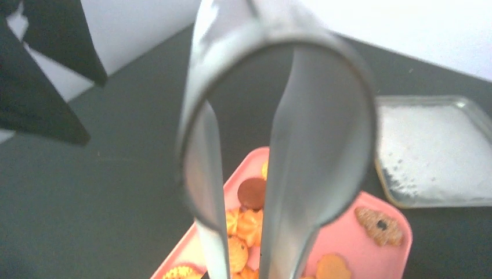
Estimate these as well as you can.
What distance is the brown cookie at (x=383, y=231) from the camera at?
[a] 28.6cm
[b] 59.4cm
a
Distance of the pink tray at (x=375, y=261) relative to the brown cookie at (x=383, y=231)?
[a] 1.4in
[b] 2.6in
a
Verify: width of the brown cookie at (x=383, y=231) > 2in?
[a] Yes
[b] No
b
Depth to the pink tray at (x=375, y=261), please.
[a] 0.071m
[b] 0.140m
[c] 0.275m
c
